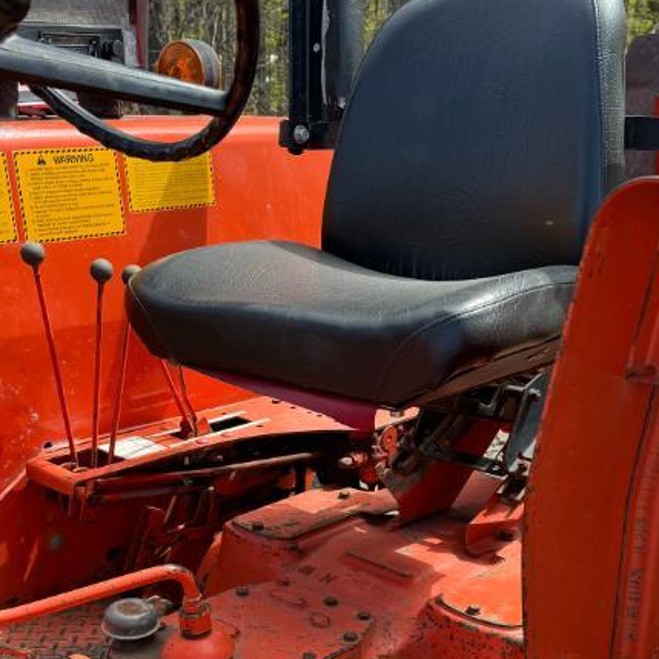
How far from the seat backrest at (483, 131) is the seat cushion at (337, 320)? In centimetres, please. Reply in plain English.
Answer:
As the crow flies, the seat cushion at (337, 320) to the seat backrest at (483, 131) is 38.6 centimetres.
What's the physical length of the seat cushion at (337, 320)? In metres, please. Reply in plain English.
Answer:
The estimated length of the seat cushion at (337, 320) is 0.453 metres.
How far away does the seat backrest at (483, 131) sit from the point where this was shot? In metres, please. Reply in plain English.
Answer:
Measured from the camera, the seat backrest at (483, 131) is 1.698 metres away.
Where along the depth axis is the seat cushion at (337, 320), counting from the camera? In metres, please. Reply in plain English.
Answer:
The estimated depth of the seat cushion at (337, 320) from the camera is 1.467 metres.
